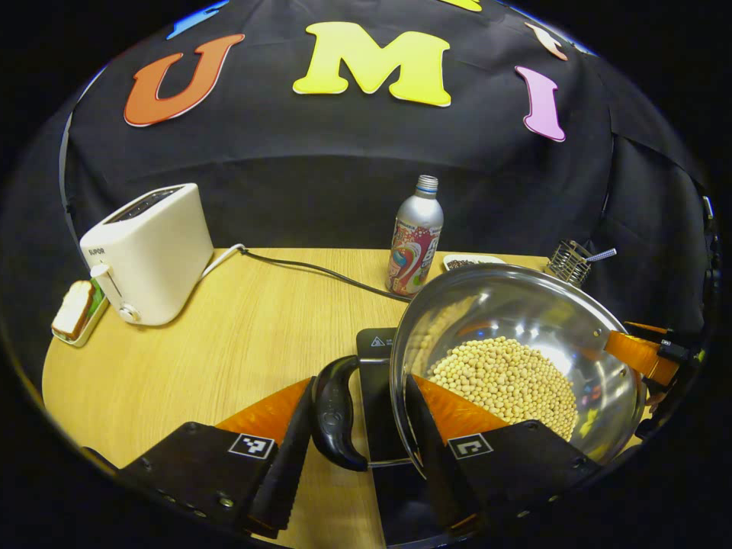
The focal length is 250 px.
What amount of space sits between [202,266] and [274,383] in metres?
0.259

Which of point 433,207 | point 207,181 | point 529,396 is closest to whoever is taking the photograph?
point 529,396

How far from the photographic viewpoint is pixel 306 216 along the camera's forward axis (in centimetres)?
49.2

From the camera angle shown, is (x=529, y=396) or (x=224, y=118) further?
(x=224, y=118)

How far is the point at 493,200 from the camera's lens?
0.525 meters

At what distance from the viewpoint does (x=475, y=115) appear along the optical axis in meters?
0.401

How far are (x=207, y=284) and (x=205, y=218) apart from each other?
220 millimetres

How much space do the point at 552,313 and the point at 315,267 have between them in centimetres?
32.4

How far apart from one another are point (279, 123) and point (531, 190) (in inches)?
24.36

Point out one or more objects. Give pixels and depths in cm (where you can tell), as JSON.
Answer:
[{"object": "wooden table", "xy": [232, 343], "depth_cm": 24.4}, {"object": "pot", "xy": [518, 358], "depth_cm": 18.6}, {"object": "black handle grip", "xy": [335, 415], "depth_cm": 10.0}, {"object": "black induction cooktop", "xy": [377, 381], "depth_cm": 17.2}, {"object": "drink bottle", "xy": [415, 236], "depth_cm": 28.1}, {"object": "white toaster", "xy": [147, 252]}]

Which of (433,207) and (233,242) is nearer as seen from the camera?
(433,207)

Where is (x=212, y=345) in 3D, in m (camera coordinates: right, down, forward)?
(-0.182, 0.093, 0.236)

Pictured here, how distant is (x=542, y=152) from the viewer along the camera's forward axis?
16.98 inches

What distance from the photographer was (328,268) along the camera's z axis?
382 millimetres

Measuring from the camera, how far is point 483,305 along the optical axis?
0.679 ft

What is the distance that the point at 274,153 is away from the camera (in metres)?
0.401

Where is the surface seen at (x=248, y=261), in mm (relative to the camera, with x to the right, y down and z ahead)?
(-200, -25, 379)

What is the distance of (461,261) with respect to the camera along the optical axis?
39.8cm
